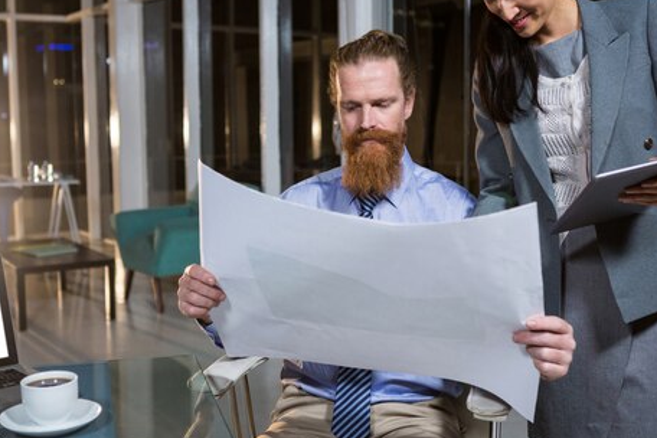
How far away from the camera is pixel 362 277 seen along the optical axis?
4.11ft

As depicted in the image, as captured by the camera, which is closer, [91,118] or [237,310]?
[237,310]

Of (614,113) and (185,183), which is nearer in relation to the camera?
(614,113)

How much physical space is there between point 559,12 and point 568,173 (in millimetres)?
307

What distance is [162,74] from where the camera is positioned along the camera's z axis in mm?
8192

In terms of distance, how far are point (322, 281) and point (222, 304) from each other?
23cm

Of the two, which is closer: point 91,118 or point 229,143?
point 229,143

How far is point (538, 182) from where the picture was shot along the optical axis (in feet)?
4.92

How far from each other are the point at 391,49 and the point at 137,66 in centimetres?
690

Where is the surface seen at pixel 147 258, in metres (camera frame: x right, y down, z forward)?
(-1.28, 0.28, 5.55)

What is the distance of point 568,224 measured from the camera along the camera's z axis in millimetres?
1320

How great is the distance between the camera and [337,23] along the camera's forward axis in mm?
4859

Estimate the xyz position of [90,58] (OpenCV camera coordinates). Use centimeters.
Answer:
(-284, -191, 923)

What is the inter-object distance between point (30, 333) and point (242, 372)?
12.1 feet

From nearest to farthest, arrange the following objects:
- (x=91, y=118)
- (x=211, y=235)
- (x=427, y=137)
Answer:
(x=211, y=235) → (x=427, y=137) → (x=91, y=118)

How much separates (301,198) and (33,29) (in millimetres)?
8611

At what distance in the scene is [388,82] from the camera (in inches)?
70.6

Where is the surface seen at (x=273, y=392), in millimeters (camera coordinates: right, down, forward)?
(-263, 821, 3741)

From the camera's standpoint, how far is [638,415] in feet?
4.85

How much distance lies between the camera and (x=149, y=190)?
8.35 meters

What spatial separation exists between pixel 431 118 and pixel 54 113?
21.6 feet

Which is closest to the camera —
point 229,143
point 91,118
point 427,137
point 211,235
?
point 211,235

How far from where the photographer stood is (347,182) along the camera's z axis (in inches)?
71.6
